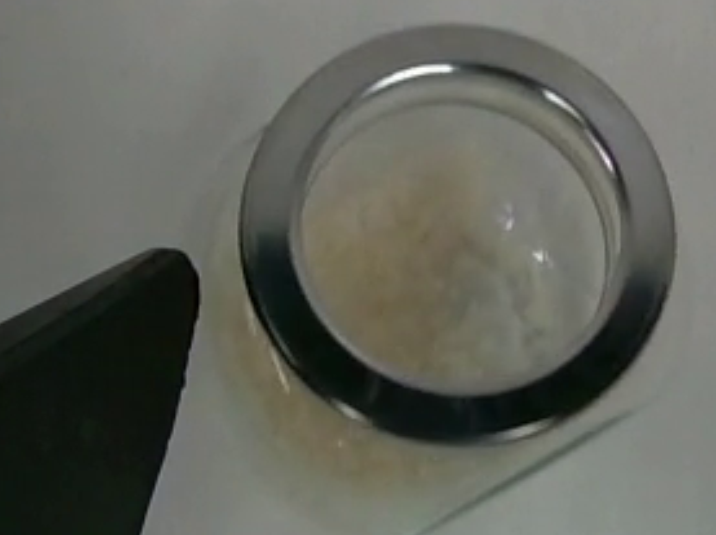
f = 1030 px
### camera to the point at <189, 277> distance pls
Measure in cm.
15.9 cm or so.

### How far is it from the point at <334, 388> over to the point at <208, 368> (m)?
Close to 0.109 m.

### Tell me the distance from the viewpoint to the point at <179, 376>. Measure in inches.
Close to 6.0 in.

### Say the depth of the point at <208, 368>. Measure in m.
That's 0.255 m.

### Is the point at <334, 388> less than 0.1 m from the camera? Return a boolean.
False

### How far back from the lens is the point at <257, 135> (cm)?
It's about 27.0 cm away.

